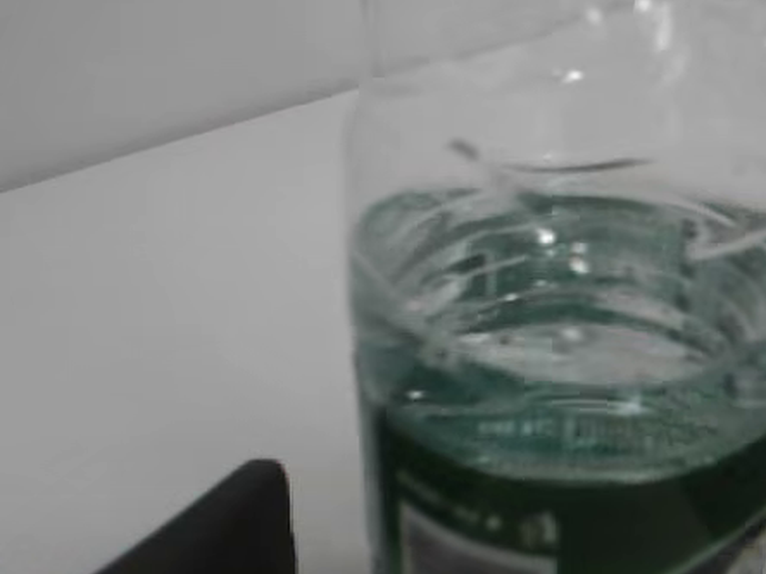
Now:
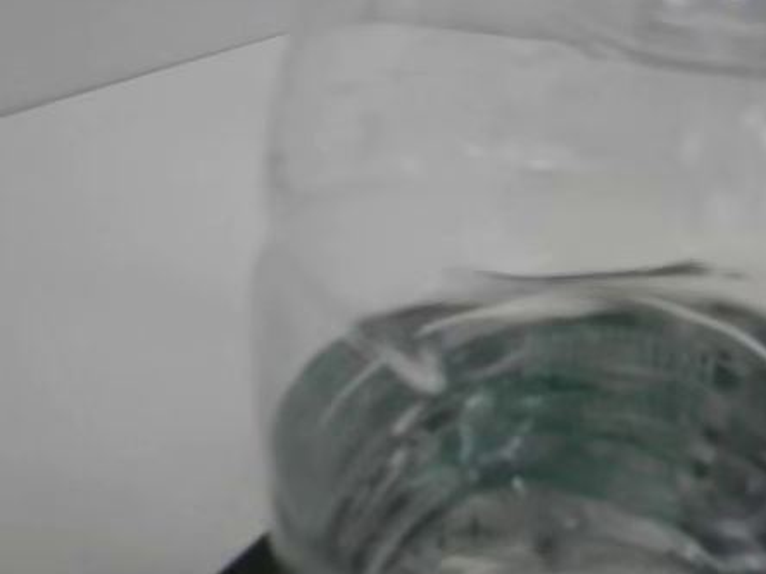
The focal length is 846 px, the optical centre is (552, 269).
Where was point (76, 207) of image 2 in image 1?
[519, 146]
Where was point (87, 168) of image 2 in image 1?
[518, 114]
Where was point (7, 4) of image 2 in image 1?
out of view
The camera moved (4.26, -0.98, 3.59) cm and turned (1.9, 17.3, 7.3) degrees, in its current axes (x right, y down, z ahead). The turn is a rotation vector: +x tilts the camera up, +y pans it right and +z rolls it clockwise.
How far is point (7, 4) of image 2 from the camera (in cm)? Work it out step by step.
In image 1: out of view, so can't triangulate
Estimated depth ≈ 40.6 cm
